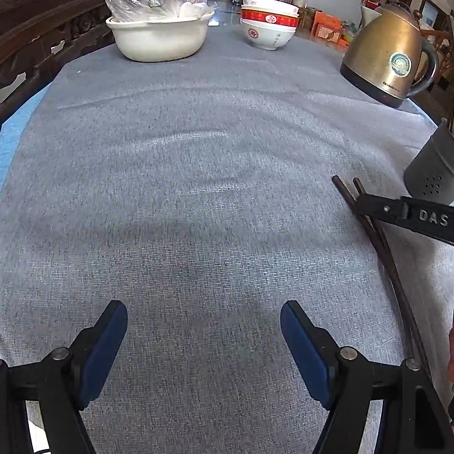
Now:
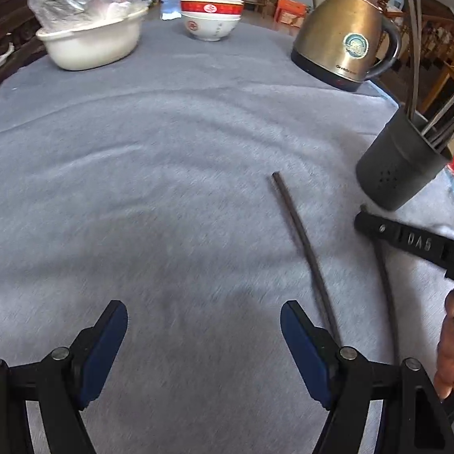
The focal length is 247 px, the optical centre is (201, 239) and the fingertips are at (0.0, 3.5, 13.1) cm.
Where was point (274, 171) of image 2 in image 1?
[340, 169]
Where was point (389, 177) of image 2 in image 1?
[433, 183]
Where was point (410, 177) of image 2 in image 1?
[450, 184]
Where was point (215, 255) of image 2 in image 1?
[298, 234]
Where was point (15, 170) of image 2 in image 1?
[91, 141]
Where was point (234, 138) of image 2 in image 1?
[305, 137]
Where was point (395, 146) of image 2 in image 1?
[438, 155]
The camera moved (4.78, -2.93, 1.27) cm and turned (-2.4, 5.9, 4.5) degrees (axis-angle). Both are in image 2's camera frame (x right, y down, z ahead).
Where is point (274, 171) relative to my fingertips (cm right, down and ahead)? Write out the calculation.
In image 1: (340, 169)
Lens distortion: too large to triangulate
Depth ≈ 22.3 cm
Right of the camera ≈ 6.9 cm
Down from the camera ≈ -6.5 cm
Offset = (right, down, depth) - fingertips = (6.9, -6.5, 22.3) - (0.0, 3.5, 13.1) = (6.9, -10.0, 9.2) cm
Between the fingers? no
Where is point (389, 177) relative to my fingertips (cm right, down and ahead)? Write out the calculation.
In image 1: (433, 183)
Lens distortion: too large to triangulate
Depth ≈ 19.1 cm
Right of the camera ≈ 18.9 cm
Down from the camera ≈ -6.3 cm
Offset = (right, down, depth) - fingertips = (18.9, -6.3, 19.1) - (0.0, 3.5, 13.1) = (18.9, -9.8, 6.0) cm
Between the fingers? no
